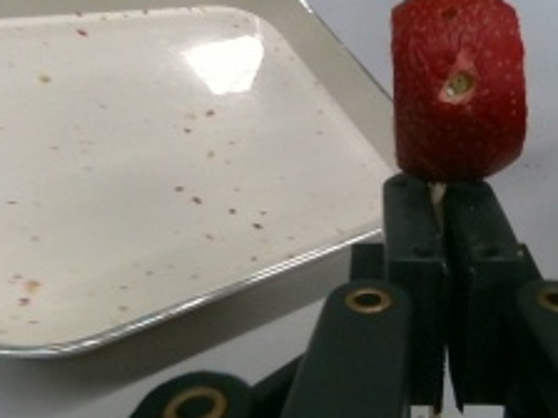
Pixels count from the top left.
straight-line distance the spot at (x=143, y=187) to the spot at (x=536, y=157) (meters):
0.167
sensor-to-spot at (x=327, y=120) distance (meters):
0.211
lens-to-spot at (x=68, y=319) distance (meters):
0.145
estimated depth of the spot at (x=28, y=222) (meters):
0.160
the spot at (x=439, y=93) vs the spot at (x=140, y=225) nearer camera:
spot at (x=439, y=93)
